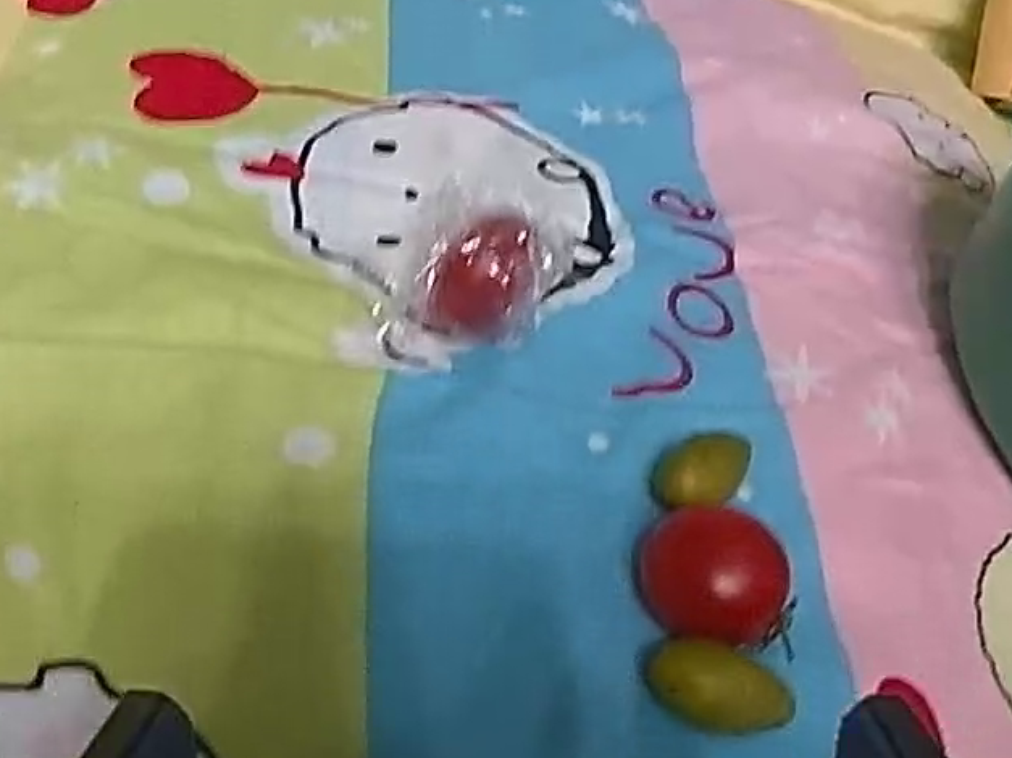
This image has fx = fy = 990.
To grasp the red fruit @ (707,566), the gripper must open about 3 cm.
From the lens, the green-yellow fruit @ (707,684) is about 20 cm away.
